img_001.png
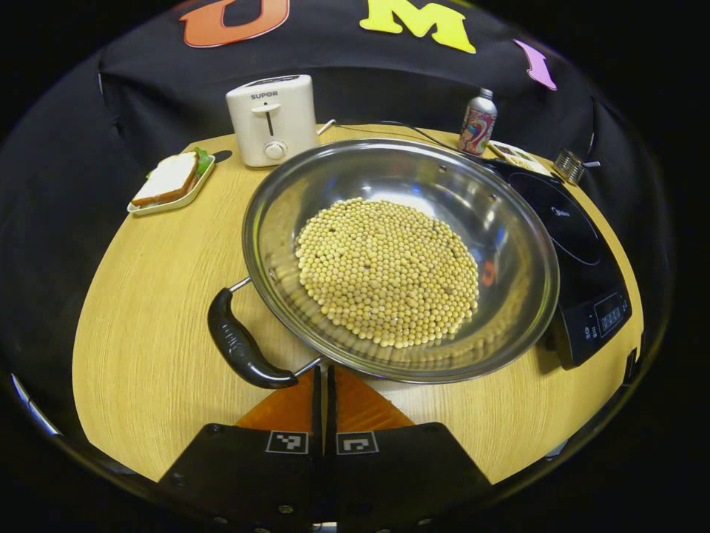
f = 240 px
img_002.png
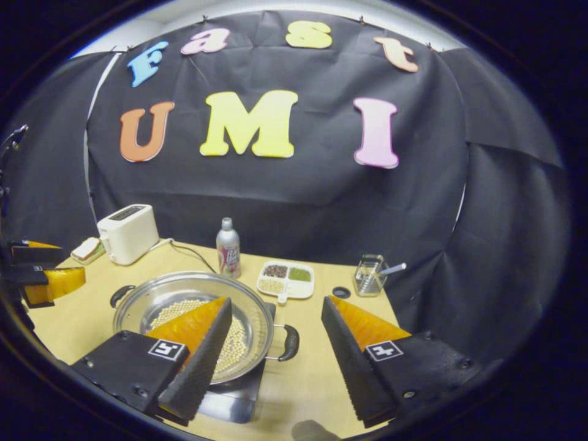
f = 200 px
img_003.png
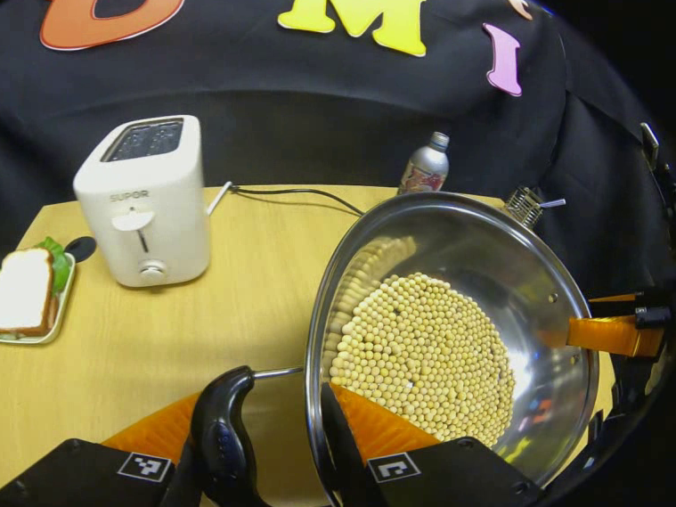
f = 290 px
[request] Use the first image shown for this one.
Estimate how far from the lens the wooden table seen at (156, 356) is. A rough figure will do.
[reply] Estimated at 15 cm.
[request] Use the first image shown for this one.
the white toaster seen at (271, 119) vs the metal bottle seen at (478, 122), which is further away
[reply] Looks like the metal bottle.
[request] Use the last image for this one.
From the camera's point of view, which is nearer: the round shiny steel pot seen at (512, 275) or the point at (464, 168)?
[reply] Should be the round shiny steel pot seen at (512, 275).
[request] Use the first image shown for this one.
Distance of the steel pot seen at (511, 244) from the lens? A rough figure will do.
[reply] Close to 21 cm.
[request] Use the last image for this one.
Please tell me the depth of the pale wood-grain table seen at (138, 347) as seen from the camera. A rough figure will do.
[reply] Its depth is about 21 cm.
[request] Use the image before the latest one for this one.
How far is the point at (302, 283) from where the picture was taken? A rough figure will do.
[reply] It's 53 cm away.
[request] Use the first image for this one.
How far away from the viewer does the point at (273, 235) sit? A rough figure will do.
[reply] 19 cm.
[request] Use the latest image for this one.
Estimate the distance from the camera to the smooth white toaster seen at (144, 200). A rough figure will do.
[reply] It's 19 cm away.
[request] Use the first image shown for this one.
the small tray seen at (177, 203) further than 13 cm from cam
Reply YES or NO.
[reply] YES
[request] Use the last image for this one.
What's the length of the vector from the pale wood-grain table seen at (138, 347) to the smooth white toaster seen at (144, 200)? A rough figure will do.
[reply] It comes to 16 cm.
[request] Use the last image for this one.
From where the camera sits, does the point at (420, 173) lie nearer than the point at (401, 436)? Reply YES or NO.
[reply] NO
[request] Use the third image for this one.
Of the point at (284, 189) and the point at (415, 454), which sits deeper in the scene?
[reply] It's the point at (284, 189).
